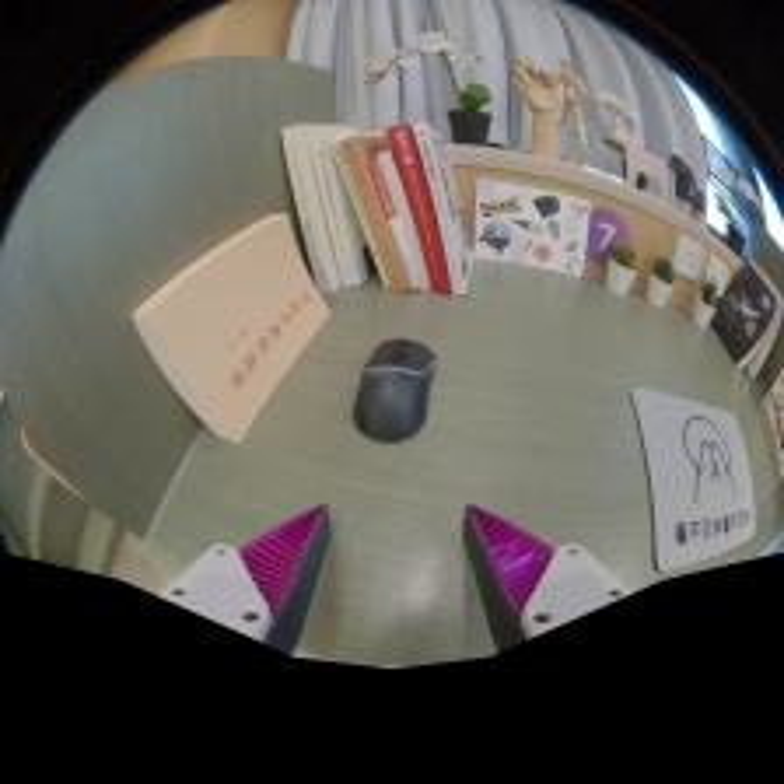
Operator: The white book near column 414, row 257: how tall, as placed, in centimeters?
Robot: 18.9 centimeters
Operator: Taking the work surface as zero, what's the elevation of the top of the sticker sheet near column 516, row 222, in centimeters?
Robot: 13.2 centimeters
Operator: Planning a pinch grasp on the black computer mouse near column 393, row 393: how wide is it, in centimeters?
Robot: 5.8 centimeters
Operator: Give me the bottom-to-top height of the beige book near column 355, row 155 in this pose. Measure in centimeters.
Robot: 21.3 centimeters
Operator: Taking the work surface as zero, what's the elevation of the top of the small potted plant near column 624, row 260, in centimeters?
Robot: 8.1 centimeters
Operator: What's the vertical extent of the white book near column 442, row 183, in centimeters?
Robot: 21.9 centimeters
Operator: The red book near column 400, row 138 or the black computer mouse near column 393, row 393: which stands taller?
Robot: the red book
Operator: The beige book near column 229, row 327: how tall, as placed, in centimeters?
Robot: 13.8 centimeters
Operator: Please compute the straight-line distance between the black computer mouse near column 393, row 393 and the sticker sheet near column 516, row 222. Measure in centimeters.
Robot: 40.2 centimeters
